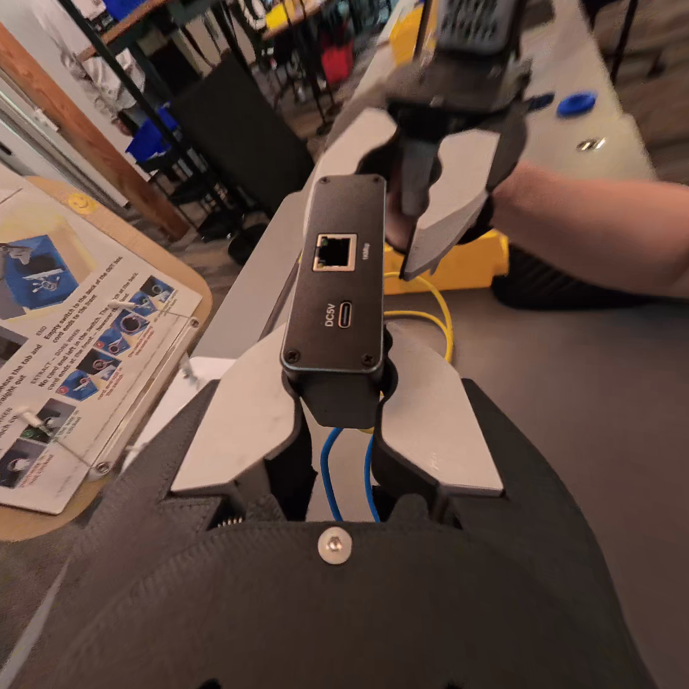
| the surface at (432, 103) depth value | 0.156 m |
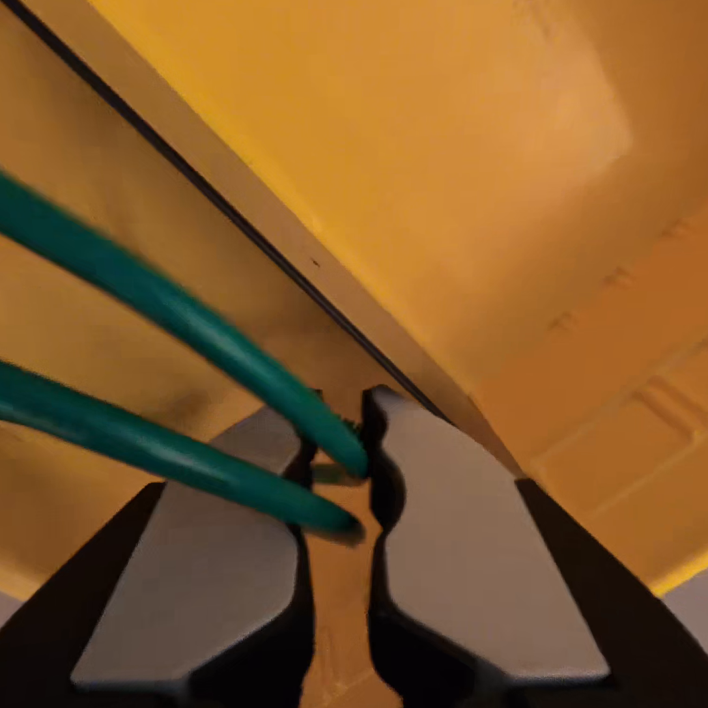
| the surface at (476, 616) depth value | 0.067 m |
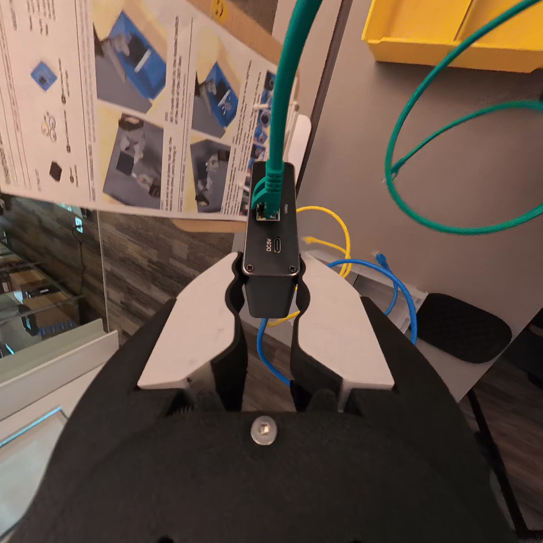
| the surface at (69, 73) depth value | 0.278 m |
